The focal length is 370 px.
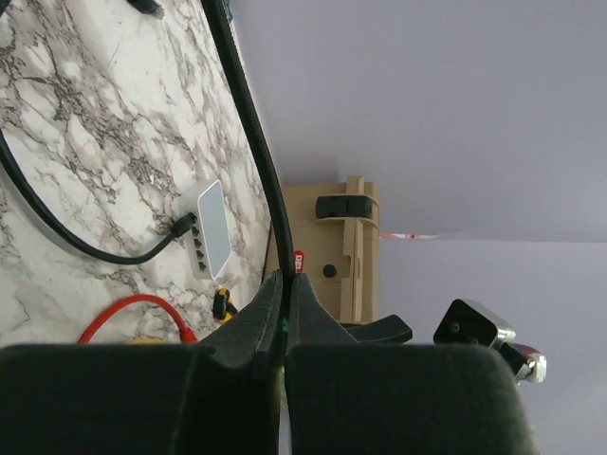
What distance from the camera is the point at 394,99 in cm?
64.2

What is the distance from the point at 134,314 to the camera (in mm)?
314

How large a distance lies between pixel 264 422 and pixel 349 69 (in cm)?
61.9

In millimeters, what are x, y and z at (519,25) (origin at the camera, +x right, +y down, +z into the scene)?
(296, -288, 511)

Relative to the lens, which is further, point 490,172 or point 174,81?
point 490,172

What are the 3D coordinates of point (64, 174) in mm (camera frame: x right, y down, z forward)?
(-156, -37, 237)

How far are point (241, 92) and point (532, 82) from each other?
630 millimetres

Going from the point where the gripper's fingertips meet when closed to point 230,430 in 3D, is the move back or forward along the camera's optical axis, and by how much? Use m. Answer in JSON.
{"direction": "back", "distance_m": 0.096}

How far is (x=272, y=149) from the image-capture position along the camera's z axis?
78.0 centimetres

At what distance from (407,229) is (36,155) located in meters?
0.895

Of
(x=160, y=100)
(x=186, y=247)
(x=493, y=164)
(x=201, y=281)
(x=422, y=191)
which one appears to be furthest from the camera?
(x=422, y=191)

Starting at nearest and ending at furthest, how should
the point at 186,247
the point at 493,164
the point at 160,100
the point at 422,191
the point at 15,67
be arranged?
the point at 15,67 < the point at 160,100 < the point at 186,247 < the point at 493,164 < the point at 422,191

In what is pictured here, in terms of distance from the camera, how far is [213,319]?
1.590ft

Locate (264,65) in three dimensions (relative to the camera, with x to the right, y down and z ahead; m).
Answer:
(-0.070, -0.275, 0.613)

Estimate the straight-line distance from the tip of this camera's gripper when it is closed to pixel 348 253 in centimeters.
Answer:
53.0

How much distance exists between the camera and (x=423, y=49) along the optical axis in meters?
0.558

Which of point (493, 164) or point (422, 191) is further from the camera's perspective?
point (422, 191)

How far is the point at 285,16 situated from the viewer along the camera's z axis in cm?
53.8

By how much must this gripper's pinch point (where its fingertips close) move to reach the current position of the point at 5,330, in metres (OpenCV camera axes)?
(-0.157, 0.034, 0.050)

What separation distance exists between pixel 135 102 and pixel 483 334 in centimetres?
32.3

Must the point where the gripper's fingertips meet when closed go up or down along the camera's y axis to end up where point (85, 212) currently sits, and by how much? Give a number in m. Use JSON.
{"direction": "up", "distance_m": 0.032}

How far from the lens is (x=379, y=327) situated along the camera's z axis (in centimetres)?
26.5

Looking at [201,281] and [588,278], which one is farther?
[588,278]

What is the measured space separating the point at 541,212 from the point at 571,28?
18.74 inches

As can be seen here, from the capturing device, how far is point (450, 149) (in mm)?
728

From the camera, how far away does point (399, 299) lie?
0.953 metres

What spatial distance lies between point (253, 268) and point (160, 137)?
348mm
